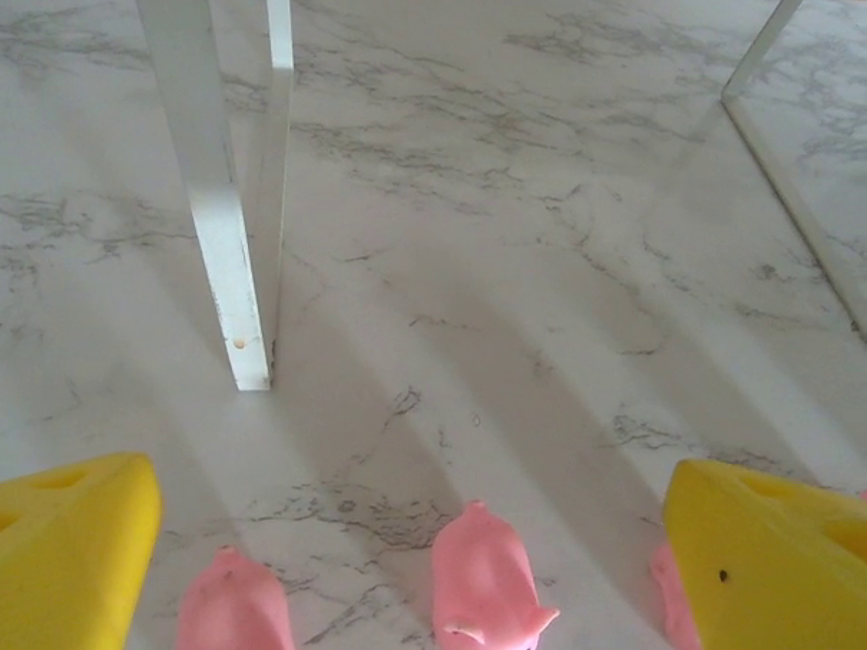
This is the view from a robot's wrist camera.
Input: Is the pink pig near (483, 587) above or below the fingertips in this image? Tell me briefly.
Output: The pink pig near (483, 587) appears below the fingertips in the image.
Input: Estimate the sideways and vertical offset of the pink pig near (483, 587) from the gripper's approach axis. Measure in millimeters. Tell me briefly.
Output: The gripper should go 20 mm right and 71 mm down.
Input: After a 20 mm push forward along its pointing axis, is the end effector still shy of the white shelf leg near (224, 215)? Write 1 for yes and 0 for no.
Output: 1
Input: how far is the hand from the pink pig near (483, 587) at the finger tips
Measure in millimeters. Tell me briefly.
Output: I estimate 80 mm.
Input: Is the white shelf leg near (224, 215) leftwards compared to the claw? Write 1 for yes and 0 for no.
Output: 1
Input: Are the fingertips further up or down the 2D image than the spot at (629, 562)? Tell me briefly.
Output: The fingertips are further up in the 2D image.
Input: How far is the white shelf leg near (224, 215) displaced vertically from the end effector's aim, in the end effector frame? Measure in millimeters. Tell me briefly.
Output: Target offset 27 mm up.
